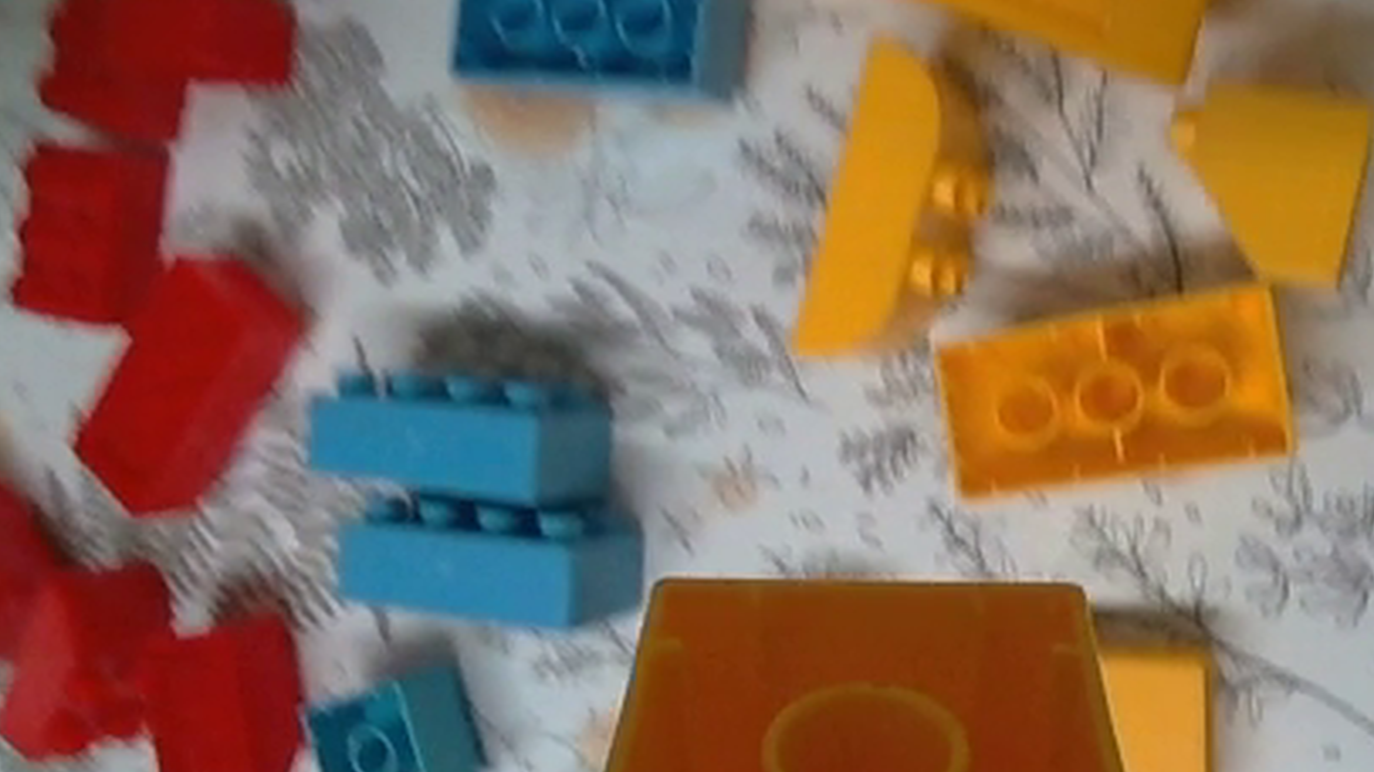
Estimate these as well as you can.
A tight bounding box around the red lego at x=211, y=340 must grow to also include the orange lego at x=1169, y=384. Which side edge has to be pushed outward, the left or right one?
right
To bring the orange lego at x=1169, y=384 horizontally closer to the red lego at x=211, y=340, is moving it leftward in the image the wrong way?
no
